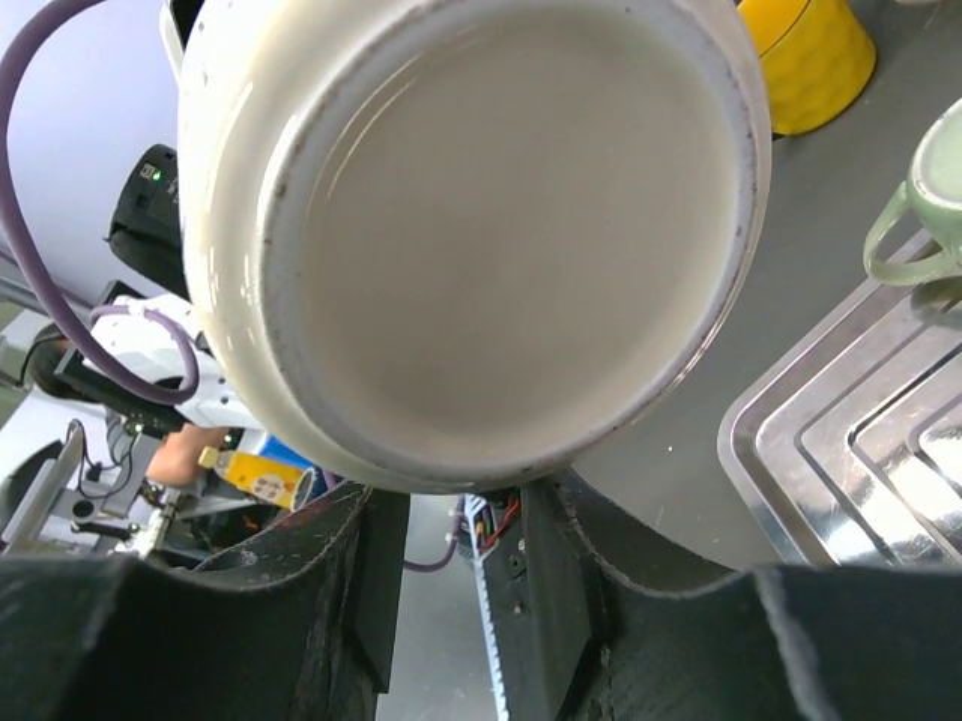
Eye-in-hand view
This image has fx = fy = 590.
If a radar at the camera scanned the scene, which of the yellow mug at <816, 51> or the green mug at <929, 194> would give the longer echo delay?
A. the yellow mug B. the green mug
A
Cropping away the half of the image without the yellow mug at <816, 51>, which half would be kept, right or left?
A. right B. left
A
If a gradient fades the image to black at its top edge, which of the green mug at <929, 194> or the yellow mug at <816, 51> would be dimmed more?
A. the green mug B. the yellow mug
B
